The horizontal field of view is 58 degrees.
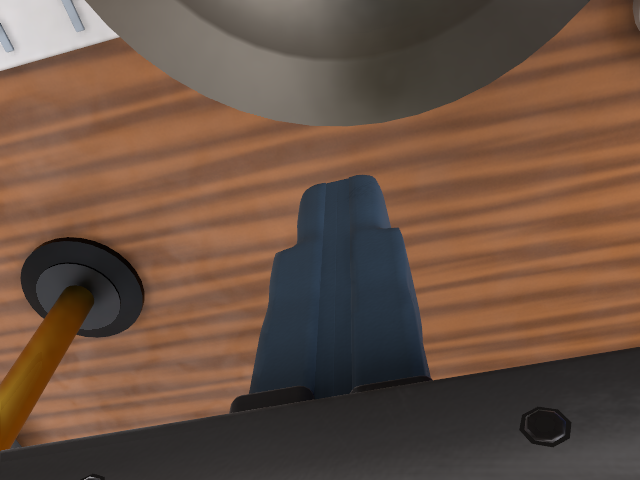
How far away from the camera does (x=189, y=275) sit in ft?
1.545

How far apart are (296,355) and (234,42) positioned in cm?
8.8

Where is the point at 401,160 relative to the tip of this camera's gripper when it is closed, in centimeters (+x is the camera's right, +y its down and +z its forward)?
(5.1, -5.0, 25.8)

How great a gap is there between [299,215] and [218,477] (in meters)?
0.082

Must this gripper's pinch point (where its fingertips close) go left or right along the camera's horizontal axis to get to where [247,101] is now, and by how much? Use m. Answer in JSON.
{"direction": "left", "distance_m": 0.028}

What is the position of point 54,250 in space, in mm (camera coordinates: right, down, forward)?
(-209, 8, 452)

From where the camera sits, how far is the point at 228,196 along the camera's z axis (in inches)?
16.95

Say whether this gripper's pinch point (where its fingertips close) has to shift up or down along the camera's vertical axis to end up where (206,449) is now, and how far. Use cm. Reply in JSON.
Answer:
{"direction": "down", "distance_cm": 3.1}

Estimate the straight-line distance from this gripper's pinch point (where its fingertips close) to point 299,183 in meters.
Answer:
0.274

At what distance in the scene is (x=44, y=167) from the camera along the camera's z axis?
0.422 metres

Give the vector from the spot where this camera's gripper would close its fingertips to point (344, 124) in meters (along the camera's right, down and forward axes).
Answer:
(0.000, -0.026, 0.015)

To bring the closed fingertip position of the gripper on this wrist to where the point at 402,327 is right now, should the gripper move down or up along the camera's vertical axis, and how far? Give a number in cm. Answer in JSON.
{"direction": "down", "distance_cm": 2.2}

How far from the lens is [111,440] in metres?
0.071

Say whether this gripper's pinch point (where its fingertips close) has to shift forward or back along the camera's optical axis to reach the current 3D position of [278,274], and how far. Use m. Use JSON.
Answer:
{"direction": "back", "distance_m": 0.037}

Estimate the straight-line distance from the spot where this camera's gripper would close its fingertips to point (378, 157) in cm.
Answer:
26.5

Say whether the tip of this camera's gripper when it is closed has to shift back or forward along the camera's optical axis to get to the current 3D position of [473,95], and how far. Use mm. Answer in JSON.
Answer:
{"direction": "forward", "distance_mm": 232}

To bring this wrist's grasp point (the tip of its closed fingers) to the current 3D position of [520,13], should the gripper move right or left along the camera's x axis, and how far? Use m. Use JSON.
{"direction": "right", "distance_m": 0.043}

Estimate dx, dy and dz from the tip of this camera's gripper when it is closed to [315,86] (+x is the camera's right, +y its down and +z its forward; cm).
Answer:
(-0.8, -3.4, 0.2)

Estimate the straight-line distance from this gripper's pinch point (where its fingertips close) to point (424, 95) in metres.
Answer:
0.040

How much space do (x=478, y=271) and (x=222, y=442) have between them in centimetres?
41.8
